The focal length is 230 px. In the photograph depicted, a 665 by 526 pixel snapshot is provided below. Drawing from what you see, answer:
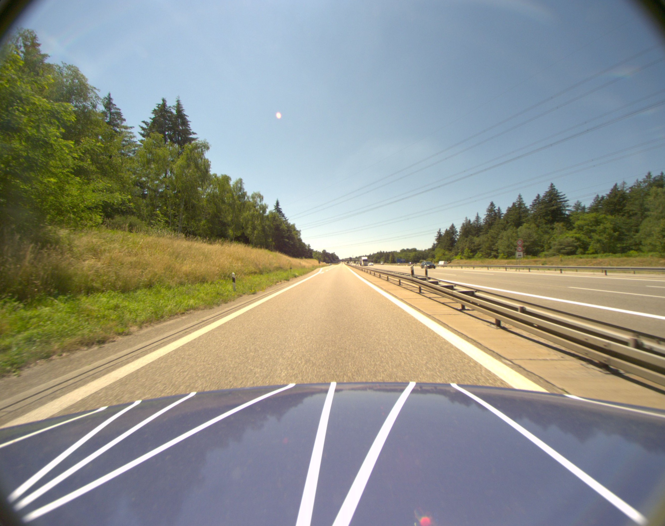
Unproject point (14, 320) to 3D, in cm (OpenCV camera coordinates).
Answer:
(-640, 110, 468)

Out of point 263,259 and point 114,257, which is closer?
point 114,257

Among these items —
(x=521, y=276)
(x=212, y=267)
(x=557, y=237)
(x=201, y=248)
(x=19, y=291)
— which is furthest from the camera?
(x=557, y=237)

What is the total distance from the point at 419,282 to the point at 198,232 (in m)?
35.3

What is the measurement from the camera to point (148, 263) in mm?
9247

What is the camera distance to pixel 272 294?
1267 cm

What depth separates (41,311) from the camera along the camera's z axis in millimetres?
5086

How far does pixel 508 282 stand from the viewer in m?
16.3

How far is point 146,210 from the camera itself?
2763 cm

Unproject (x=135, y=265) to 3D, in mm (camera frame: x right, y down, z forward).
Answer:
(-7432, -15, 8771)

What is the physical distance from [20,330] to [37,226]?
6.84m

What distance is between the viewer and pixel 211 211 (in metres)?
36.2

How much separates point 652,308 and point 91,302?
1650cm

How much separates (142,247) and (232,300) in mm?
5121

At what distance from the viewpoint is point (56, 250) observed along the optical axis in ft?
23.4

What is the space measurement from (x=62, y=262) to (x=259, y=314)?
213 inches

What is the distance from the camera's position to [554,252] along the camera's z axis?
76.1 meters

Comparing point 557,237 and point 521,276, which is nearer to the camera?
point 521,276

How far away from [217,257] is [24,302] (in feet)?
36.6

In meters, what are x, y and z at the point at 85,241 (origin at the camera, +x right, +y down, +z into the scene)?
(-8.33, -0.79, 7.84)

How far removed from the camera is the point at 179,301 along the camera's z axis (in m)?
7.88

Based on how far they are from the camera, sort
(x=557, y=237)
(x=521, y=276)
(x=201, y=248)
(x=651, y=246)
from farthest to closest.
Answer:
(x=557, y=237), (x=651, y=246), (x=521, y=276), (x=201, y=248)

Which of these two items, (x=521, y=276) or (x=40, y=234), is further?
(x=521, y=276)
